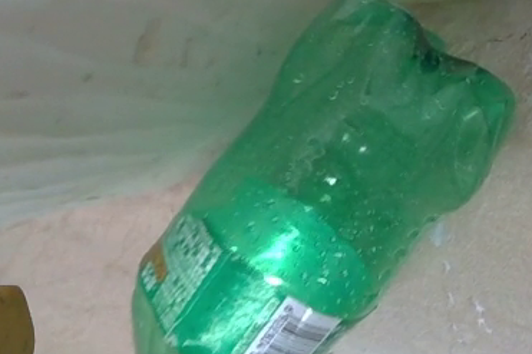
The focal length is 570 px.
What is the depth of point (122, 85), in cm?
11.5
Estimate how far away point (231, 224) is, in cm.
13.3
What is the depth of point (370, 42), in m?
0.133
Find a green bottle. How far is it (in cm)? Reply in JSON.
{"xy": [377, 129], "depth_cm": 12.6}
